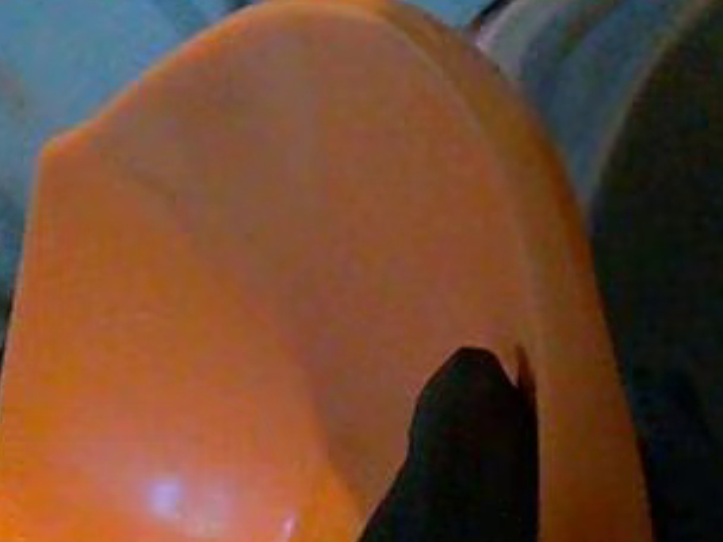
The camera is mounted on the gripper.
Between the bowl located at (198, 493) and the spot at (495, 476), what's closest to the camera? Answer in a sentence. I'd say the spot at (495, 476).
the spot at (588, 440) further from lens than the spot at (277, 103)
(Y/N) N
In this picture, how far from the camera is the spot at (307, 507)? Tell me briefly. 0.196 meters.
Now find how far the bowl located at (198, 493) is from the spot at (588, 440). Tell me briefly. 0.155 meters or so.
